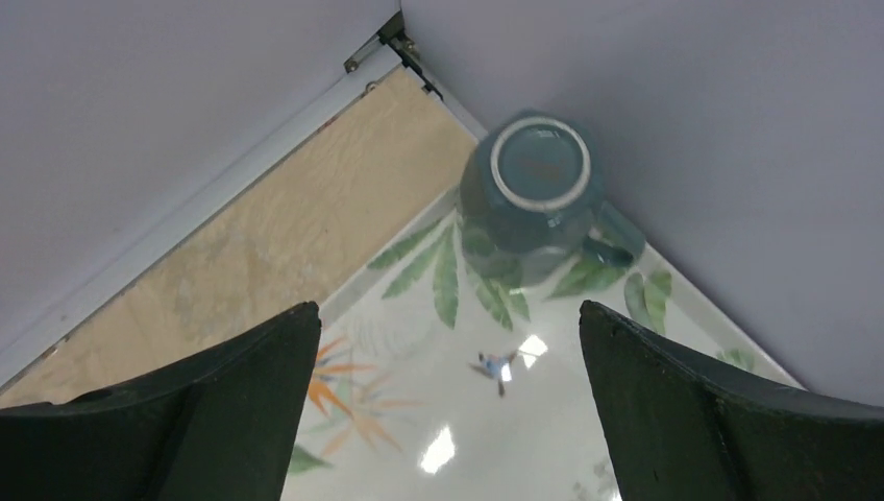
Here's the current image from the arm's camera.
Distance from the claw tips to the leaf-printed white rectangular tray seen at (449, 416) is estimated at 172 mm.
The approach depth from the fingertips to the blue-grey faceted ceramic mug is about 82 mm.
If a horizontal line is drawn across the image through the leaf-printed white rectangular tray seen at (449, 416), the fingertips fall above it.
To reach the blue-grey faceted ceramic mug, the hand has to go right.
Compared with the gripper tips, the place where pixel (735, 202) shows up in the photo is higher.
